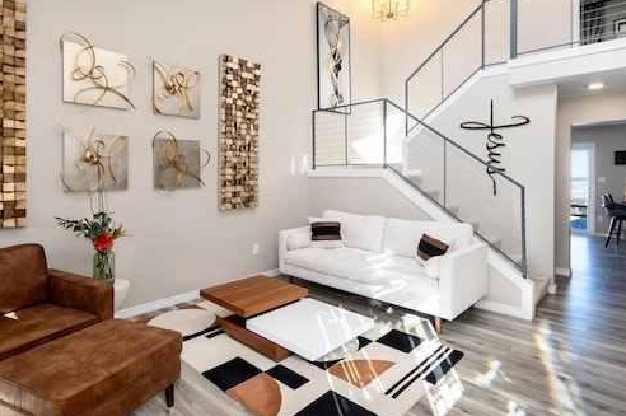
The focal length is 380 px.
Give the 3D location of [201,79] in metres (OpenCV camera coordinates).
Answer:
(-1.26, -1.45, 4.12)

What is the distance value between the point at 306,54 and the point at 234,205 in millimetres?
2528

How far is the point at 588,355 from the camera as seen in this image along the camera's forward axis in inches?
122

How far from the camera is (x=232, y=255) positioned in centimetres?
466

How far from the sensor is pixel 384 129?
4739 millimetres

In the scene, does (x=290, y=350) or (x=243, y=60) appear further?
(x=243, y=60)

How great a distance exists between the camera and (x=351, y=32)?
6.27m

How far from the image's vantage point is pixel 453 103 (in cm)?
534

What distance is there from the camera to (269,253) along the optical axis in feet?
16.9

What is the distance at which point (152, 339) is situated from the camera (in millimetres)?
2216

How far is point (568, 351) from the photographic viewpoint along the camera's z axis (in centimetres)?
317

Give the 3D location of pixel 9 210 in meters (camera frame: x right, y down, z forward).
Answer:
(-2.38, 0.02, 2.88)

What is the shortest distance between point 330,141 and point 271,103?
1.35 meters

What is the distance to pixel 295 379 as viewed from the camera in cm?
266

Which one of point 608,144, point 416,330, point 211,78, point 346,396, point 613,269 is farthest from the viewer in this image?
point 608,144

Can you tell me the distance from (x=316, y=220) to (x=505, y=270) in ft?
7.24

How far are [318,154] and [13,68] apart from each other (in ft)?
12.7

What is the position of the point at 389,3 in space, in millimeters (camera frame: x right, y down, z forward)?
(1350, -3626, 6512)

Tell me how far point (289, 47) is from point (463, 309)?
3.93m

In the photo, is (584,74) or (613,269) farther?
(613,269)

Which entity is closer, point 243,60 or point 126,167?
point 126,167

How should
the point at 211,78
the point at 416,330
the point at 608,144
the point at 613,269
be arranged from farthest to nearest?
the point at 608,144 → the point at 613,269 → the point at 211,78 → the point at 416,330

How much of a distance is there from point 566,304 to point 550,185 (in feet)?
4.49
